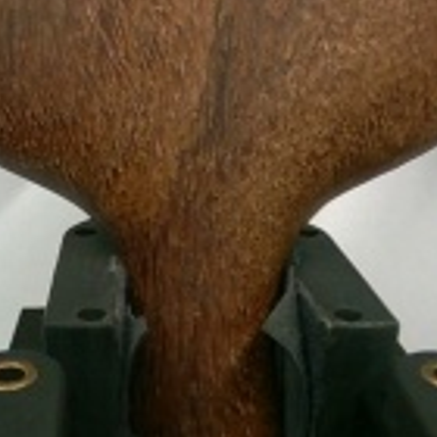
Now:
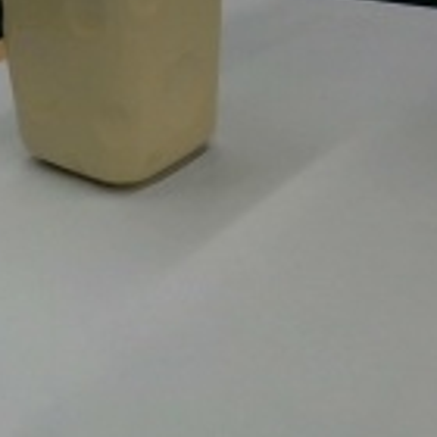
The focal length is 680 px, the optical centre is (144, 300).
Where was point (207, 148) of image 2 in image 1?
hidden
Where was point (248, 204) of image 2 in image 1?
hidden
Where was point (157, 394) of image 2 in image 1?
out of view
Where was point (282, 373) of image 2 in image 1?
hidden
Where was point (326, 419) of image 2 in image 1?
hidden
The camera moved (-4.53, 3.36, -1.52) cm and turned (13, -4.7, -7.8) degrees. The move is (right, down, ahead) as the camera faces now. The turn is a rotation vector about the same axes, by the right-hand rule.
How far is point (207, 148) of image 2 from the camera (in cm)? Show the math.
Match in image 1: hidden, so can't triangulate
Depth by eye ≈ 35.9 cm
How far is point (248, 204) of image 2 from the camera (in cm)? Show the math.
Match in image 1: hidden, so can't triangulate
Depth by eye ≈ 31.1 cm
